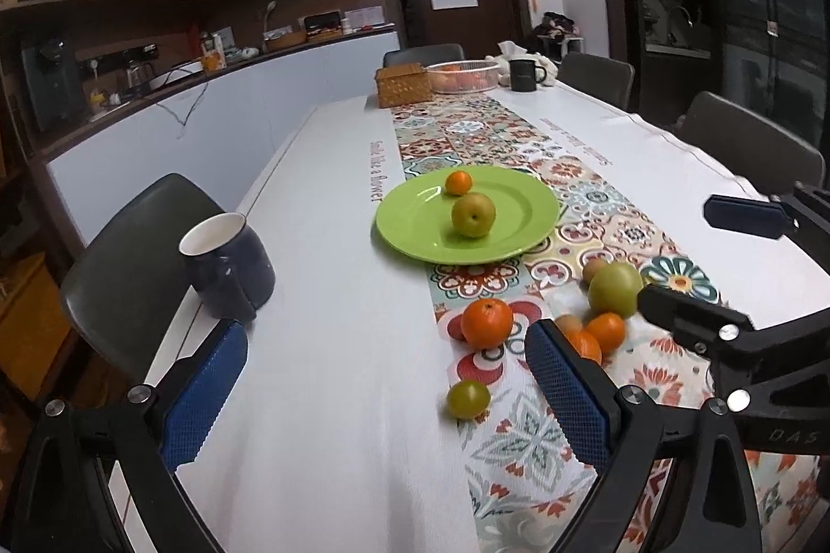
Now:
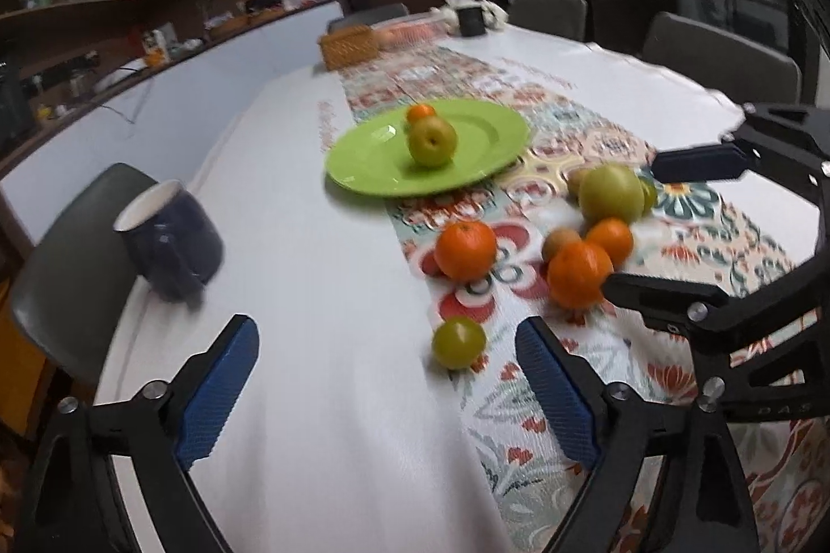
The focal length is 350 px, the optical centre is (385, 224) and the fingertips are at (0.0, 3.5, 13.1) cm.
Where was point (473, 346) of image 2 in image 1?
[479, 403]
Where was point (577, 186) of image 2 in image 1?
[590, 277]
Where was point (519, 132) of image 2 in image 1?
[551, 213]
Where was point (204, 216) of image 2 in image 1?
[261, 251]
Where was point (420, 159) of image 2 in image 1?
[460, 230]
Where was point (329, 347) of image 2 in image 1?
[361, 386]
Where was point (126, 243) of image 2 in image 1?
[189, 265]
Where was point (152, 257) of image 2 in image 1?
[211, 281]
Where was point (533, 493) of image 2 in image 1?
[504, 520]
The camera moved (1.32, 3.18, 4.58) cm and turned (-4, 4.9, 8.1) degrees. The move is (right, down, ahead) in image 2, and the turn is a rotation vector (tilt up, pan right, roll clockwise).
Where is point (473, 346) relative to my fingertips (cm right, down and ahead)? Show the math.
Same point in image 1: (479, 403)
Lens distortion: too large to triangulate
Estimated depth ≈ 16.6 cm
Right of the camera ≈ 4.5 cm
Down from the camera ≈ 6.2 cm
Offset = (right, down, depth) − fingertips = (4.5, 6.2, 16.6) − (0.0, 3.5, 13.1) = (4.5, 2.7, 3.5) cm
Between the fingers? no
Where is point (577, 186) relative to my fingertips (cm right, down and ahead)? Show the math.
Same point in image 1: (590, 277)
Lens distortion: too large to triangulate
Estimated depth ≈ 24.4 cm
Right of the camera ≈ 15.1 cm
Down from the camera ≈ -3.0 cm
Offset = (right, down, depth) − fingertips = (15.1, -3.0, 24.4) − (0.0, 3.5, 13.1) = (15.1, -6.5, 11.3) cm
Between the fingers? no
